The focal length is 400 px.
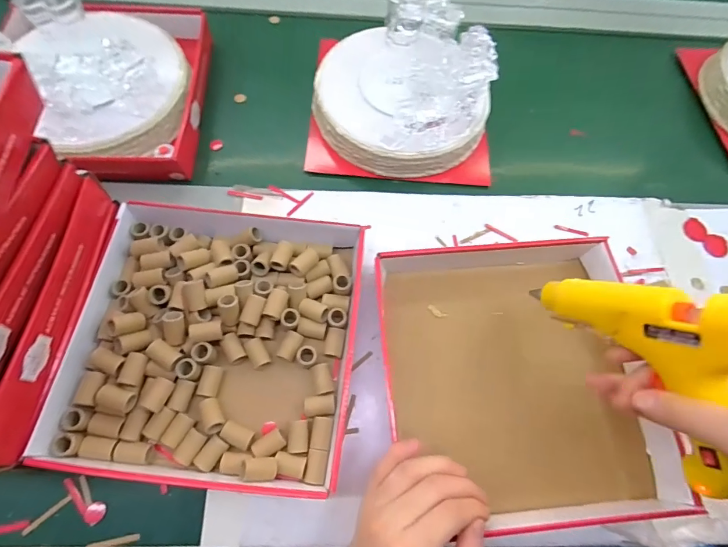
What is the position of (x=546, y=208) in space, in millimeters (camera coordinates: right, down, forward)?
(211, -76, 456)

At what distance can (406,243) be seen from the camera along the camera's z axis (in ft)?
1.400

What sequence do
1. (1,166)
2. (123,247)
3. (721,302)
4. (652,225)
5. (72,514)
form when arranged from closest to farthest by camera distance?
(721,302) → (1,166) → (72,514) → (123,247) → (652,225)

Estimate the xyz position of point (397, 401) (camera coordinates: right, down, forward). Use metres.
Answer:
(0.031, 0.119, 0.367)

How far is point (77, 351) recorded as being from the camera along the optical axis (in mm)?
331

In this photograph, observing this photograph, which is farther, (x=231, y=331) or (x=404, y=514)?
(x=231, y=331)

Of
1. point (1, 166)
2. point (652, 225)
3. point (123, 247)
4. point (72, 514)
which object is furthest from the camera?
point (652, 225)

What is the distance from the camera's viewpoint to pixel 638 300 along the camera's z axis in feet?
0.911

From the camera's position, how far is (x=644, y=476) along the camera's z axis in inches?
13.43

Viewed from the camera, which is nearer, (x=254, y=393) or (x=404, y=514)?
(x=404, y=514)

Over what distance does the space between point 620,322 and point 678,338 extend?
0.122 feet

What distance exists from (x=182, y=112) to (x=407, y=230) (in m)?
0.284

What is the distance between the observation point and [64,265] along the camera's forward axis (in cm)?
31.9

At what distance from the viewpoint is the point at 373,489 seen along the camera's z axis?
297 mm

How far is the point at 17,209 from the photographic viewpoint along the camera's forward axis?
10.98 inches

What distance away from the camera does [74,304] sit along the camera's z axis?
33.7 cm

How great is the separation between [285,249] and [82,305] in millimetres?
181

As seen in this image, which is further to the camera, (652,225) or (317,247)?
(652,225)

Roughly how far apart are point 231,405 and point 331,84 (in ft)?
1.196

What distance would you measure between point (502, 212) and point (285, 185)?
10.48 inches

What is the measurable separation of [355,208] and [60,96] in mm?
306

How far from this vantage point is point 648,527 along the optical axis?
0.332 metres

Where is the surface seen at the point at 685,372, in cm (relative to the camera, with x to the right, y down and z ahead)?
(21.1, 6.5, 25.9)
